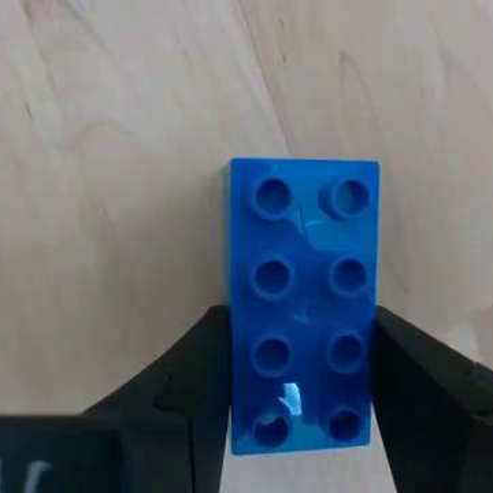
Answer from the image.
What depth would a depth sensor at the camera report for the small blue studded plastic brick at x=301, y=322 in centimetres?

approx. 9.5 cm

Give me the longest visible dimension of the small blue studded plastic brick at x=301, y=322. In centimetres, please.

approx. 6.4 cm

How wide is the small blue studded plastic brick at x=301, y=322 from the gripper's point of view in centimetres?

approx. 3.2 cm

